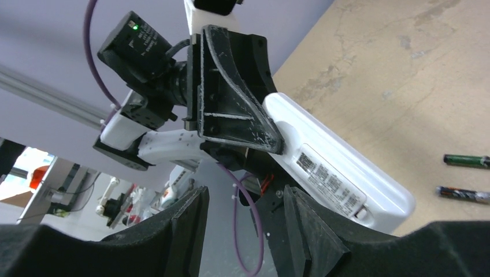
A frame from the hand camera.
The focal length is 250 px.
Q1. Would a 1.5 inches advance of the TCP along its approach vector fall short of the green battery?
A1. Yes

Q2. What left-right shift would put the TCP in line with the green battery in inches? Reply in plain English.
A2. It comes to 8.5 inches to the right.

